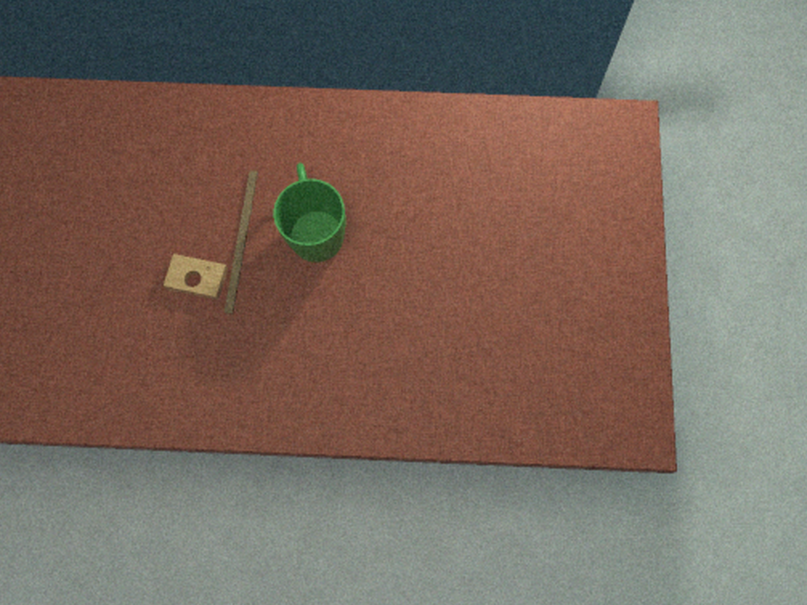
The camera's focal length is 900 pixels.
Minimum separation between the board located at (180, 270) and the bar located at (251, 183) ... 0.007 metres
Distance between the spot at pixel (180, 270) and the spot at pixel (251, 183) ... 0.154 metres
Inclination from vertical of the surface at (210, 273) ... 90°
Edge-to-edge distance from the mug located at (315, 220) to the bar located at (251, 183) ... 0.058 metres
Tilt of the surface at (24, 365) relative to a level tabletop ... 0°
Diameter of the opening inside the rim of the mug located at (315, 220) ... 0.084 metres
